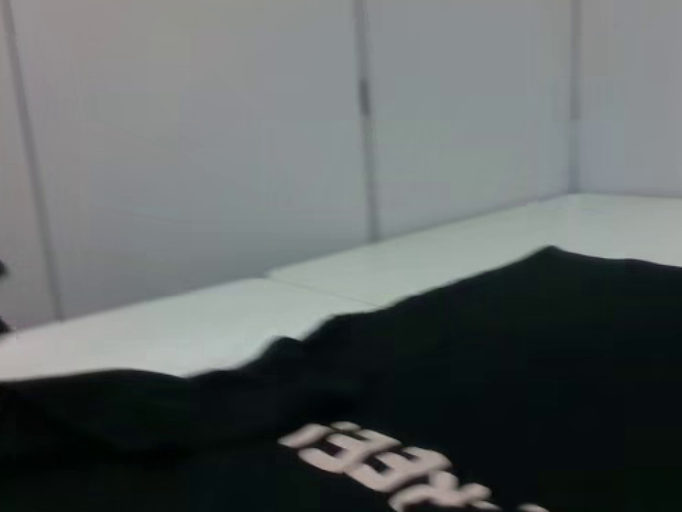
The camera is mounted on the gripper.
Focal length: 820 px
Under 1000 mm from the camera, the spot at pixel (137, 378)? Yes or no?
Yes.
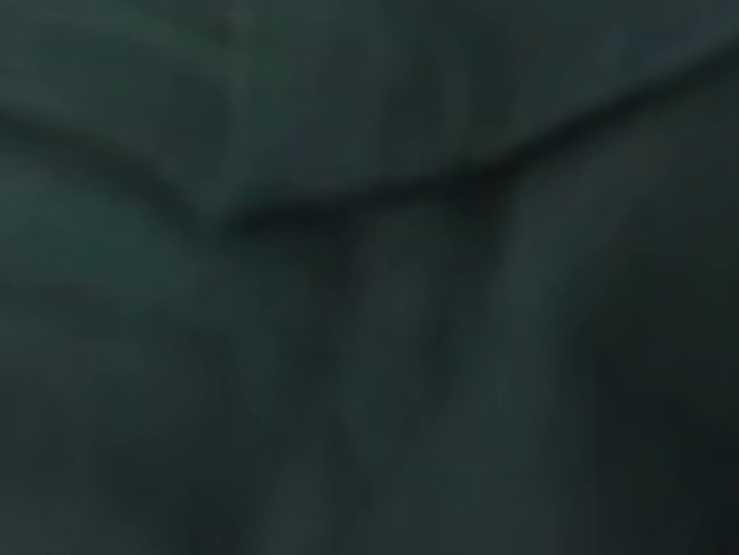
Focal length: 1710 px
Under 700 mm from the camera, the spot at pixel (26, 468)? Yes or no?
Yes.
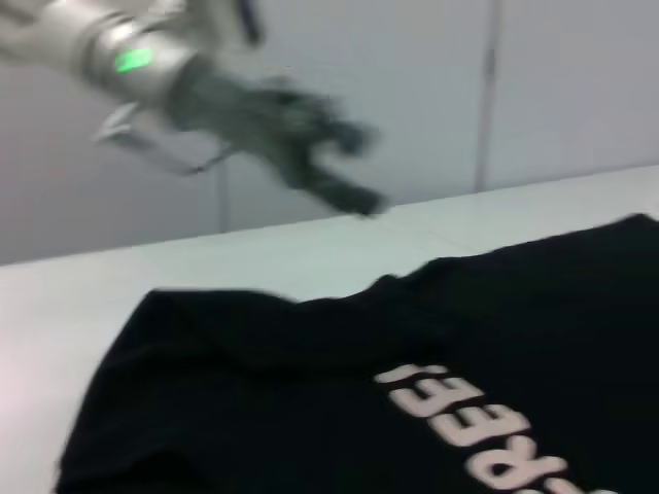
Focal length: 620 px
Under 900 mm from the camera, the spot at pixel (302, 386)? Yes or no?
Yes.
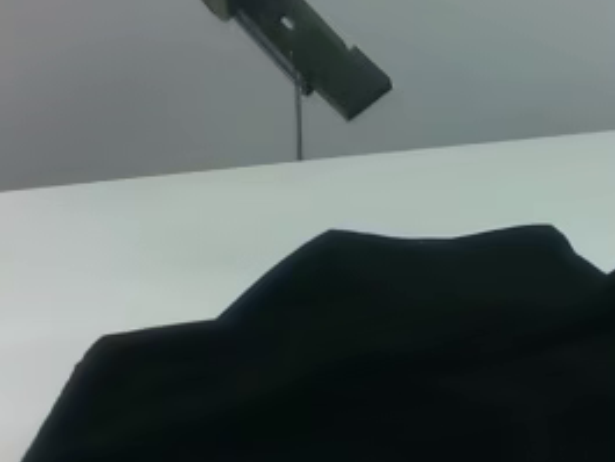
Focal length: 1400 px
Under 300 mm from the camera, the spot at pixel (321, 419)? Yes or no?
No.
